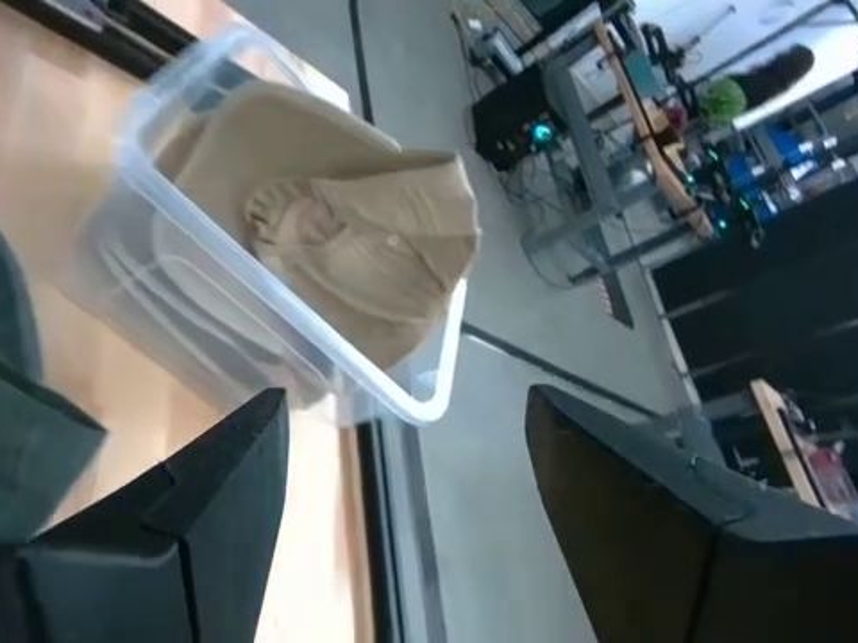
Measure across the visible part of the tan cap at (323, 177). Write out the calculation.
Real span ≈ 20.1 cm
Edges: (232, 95), (451, 292)
Span in the image = √((451 - 232)² + (292 - 95)²) = 295 px
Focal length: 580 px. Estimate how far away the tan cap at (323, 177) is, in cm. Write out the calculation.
Distance from the camera = focal length · real span / span in the image = 580 · 20.1 / 295 = 39.5 cm
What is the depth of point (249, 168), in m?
0.399
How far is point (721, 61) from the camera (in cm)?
395.3
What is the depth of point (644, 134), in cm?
317.2
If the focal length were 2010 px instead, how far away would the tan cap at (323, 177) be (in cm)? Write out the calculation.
Distance from the camera = focal length · real span / span in the image = 2010 · 20.1 / 295 = 137.0 cm
